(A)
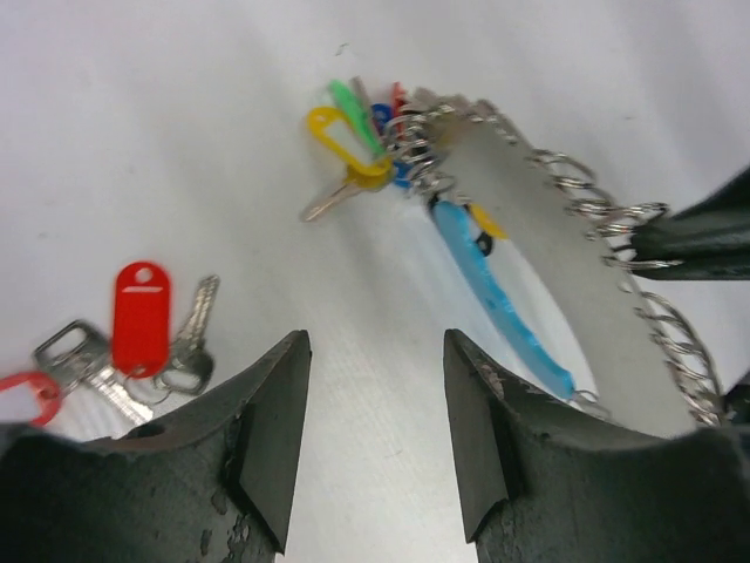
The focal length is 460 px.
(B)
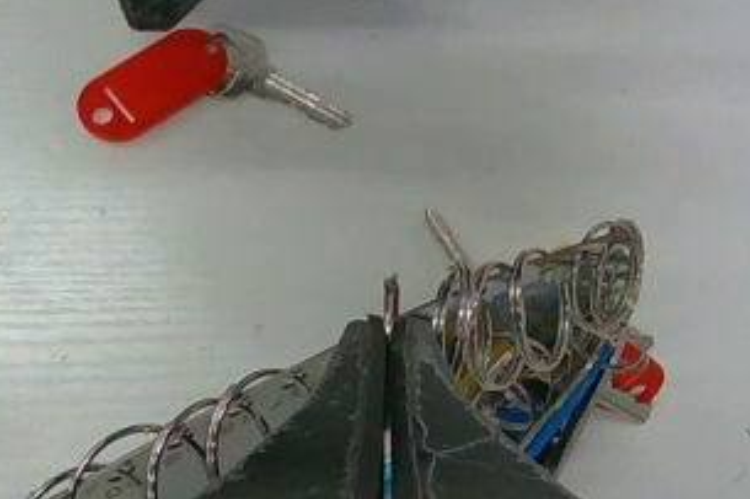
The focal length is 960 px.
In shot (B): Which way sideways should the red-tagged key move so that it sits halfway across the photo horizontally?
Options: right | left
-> right
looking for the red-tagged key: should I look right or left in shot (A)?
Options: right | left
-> left
